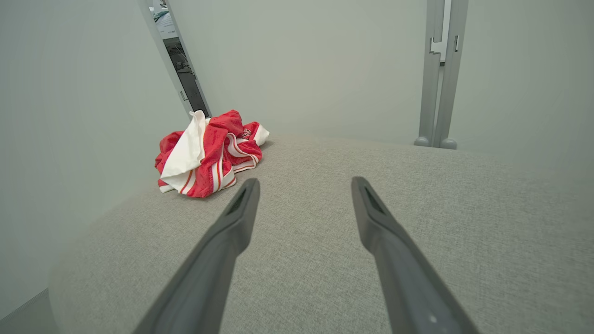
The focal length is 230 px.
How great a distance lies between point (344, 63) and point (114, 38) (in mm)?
708

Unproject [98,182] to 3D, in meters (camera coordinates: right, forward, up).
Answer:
(-0.633, 0.713, -0.050)

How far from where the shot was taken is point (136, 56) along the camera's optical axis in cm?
73.2

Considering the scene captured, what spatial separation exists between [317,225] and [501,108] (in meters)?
0.569

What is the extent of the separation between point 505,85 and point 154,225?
0.758 metres

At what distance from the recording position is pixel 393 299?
6.7cm

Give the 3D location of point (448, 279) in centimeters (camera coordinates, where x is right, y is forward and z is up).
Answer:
(12.6, 18.6, -9.3)

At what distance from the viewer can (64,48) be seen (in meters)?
0.595

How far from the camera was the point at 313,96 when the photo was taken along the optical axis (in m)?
0.793

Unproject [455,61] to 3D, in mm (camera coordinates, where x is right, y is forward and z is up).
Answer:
(380, 531, 250)

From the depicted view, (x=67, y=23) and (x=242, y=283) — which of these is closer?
(x=242, y=283)

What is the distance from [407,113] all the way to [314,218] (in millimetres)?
526

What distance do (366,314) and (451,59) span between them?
1.983ft

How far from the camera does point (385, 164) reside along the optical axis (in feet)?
1.143

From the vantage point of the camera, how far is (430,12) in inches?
20.06

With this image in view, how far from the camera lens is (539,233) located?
0.657ft

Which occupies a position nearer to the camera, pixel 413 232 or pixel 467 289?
pixel 467 289

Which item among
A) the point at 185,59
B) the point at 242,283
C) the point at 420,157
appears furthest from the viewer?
the point at 185,59

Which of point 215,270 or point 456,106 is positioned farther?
point 456,106

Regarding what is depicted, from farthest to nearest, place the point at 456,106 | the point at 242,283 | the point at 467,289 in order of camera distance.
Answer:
the point at 456,106 → the point at 242,283 → the point at 467,289

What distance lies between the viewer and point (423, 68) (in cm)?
57.5

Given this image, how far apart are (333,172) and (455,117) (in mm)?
456

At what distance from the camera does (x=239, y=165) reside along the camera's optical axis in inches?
16.59
